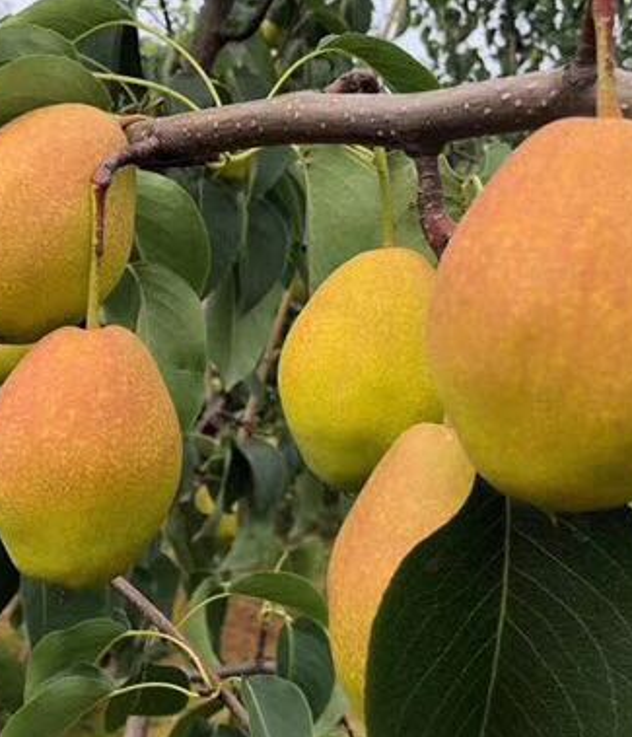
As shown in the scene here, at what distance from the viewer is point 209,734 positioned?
3.89 feet

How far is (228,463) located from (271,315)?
500mm

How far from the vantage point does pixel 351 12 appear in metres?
2.01

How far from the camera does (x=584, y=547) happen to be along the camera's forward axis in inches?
13.4

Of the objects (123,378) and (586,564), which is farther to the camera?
(123,378)

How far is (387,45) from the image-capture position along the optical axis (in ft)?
1.61

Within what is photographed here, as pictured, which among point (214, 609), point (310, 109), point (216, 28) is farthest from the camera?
point (216, 28)

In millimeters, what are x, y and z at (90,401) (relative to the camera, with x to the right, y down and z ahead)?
(-64, 9, 420)

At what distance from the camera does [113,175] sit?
442 millimetres

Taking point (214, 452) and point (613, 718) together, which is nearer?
point (613, 718)

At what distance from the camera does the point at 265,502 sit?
1.56 meters

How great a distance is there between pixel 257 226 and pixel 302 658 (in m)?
0.30

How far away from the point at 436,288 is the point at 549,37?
4.71 m

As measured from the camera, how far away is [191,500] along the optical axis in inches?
66.6

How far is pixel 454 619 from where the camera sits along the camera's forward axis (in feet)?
1.11

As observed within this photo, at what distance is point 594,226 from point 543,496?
0.05 metres

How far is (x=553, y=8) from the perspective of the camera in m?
4.91

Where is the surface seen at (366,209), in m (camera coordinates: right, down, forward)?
(0.02, -0.06, 0.54)

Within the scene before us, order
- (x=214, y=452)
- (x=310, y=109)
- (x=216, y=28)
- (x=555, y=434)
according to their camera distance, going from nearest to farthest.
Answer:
1. (x=555, y=434)
2. (x=310, y=109)
3. (x=216, y=28)
4. (x=214, y=452)

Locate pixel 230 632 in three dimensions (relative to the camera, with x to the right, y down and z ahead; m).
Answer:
(-0.26, 0.80, 4.44)

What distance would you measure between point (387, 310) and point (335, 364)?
0.02 meters

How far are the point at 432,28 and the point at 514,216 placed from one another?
4.83 metres
